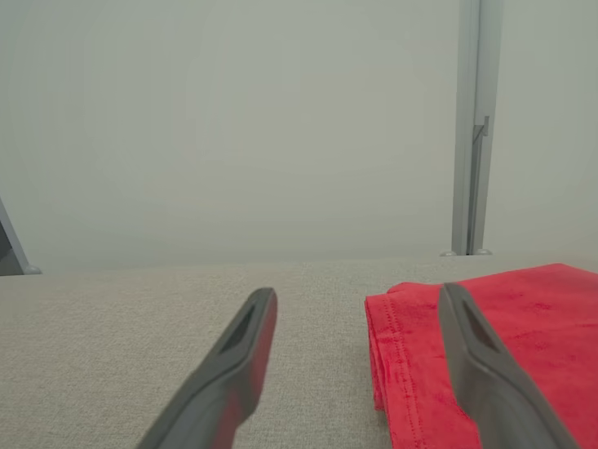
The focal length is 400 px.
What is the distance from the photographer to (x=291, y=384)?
0.296 m

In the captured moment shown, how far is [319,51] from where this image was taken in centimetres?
76.4

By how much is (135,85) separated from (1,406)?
2.089 ft

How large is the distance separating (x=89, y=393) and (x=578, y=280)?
39.8 centimetres

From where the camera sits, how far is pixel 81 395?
34.5 cm

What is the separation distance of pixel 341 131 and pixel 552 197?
1.489 ft

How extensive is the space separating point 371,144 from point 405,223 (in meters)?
0.181

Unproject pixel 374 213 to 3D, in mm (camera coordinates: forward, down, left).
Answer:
(846, -23, -161)

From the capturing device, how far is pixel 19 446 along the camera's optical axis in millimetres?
304

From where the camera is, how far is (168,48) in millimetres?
801

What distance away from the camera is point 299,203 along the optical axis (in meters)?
0.866

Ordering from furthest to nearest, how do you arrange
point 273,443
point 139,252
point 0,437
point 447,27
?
point 139,252, point 447,27, point 0,437, point 273,443

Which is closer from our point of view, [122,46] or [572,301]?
[572,301]

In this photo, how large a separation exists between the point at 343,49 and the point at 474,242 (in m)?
0.469

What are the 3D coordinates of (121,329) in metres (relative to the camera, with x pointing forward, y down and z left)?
(0.440, 0.111, 0.184)

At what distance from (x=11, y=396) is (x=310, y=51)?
670 mm

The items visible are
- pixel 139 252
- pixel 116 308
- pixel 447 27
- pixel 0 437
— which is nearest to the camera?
pixel 0 437

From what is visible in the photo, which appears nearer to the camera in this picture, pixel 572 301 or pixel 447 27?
pixel 572 301

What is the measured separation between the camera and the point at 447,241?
842 mm

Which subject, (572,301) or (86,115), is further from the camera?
(86,115)

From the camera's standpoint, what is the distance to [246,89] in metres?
0.807

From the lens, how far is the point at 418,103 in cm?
76.2

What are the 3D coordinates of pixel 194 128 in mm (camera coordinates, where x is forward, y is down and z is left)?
(848, -186, 202)
